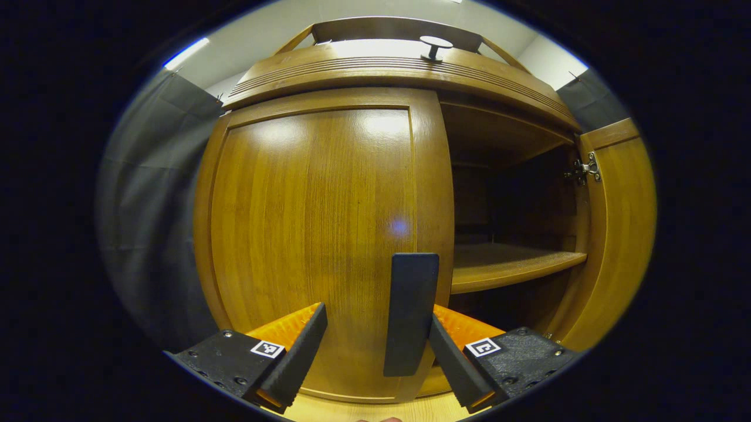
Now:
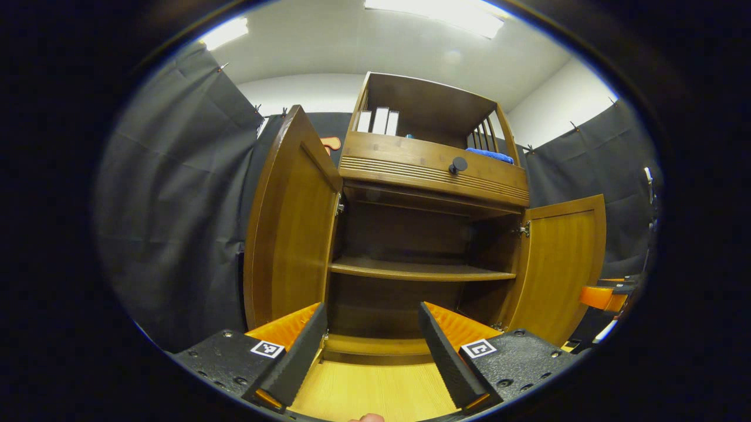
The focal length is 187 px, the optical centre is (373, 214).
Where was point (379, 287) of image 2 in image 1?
hidden
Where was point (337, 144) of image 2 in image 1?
hidden
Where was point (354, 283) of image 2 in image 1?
hidden
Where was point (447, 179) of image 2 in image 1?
[424, 67]
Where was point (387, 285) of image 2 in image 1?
hidden
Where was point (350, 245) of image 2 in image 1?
hidden
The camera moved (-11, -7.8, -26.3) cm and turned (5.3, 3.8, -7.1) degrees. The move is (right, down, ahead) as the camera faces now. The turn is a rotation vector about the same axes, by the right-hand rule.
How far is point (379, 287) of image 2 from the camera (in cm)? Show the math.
Match in image 1: hidden, so can't triangulate
Depth ≈ 71.4 cm
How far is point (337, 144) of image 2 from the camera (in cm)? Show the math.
Match in image 1: hidden, so can't triangulate
Depth ≈ 100.4 cm
